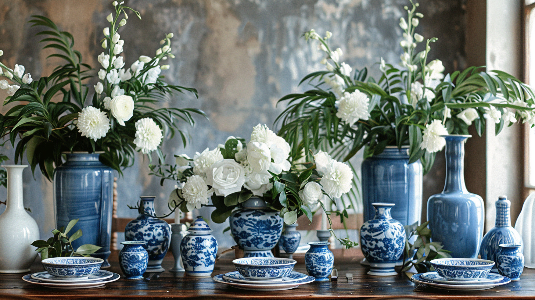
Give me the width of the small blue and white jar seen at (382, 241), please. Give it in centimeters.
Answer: 12.4 centimeters
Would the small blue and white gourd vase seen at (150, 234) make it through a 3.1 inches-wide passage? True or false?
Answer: false
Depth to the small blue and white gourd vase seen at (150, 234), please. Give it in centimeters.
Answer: 206.8 centimeters
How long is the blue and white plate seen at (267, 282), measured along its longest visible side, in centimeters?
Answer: 21.9 centimeters
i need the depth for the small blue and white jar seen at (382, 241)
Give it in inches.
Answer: 77.7 inches
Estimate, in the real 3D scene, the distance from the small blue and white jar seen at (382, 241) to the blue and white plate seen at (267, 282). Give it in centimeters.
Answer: 37.5 centimeters
